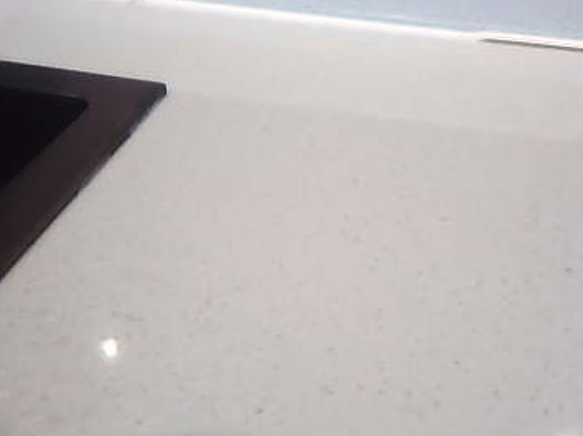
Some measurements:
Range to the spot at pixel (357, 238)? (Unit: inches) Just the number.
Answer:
10.0
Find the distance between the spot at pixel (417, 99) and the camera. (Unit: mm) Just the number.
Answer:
345
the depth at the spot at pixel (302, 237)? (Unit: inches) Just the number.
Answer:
10.0
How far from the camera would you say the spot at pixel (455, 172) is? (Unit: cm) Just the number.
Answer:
29.2
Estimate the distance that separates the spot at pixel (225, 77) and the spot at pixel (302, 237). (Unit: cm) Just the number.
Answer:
13.1
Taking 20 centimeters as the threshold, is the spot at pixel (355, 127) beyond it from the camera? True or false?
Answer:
true
